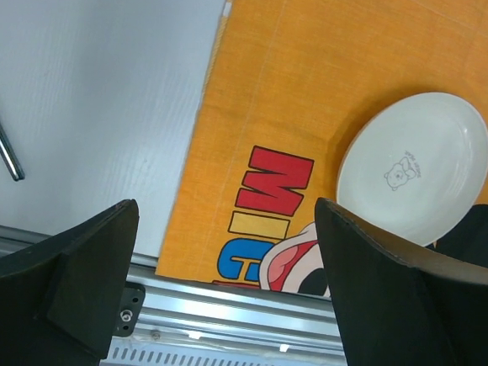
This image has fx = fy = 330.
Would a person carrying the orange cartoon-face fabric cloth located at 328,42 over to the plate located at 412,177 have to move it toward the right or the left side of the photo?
right
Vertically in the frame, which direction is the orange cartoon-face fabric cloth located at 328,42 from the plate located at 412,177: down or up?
up
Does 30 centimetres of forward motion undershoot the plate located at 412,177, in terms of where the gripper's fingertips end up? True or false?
false
